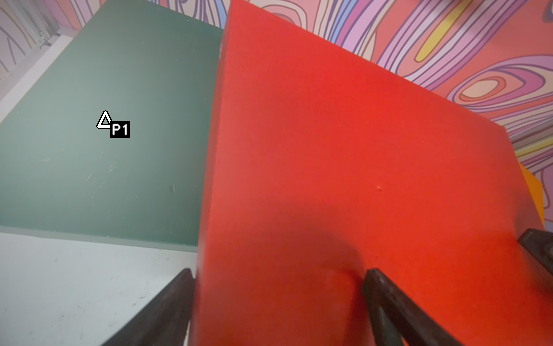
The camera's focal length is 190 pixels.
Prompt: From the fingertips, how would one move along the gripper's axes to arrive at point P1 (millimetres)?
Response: left by 193 millimeters / up by 38 millimeters / forward by 156 millimeters

